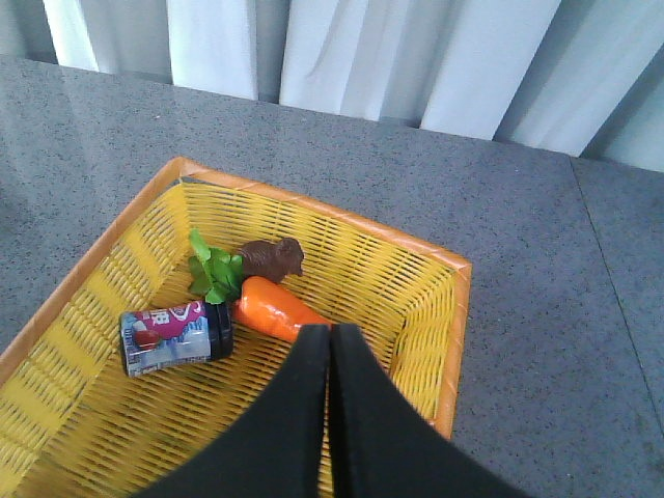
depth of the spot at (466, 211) I'd estimate 583 millimetres.
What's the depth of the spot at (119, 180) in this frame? The depth is 522 millimetres.
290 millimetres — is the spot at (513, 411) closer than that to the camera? No.
